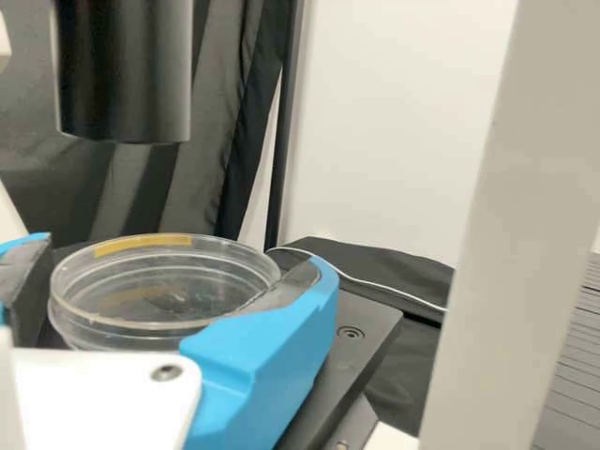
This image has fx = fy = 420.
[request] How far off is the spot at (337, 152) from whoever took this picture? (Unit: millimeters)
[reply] 1012 millimeters
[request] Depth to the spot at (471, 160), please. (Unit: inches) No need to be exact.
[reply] 34 inches
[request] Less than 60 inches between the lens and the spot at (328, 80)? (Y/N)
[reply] Y
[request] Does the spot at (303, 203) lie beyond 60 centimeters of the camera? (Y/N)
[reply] Y
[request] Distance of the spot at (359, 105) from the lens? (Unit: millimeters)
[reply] 953 millimeters
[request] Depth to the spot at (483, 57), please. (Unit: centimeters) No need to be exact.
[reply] 80 centimeters
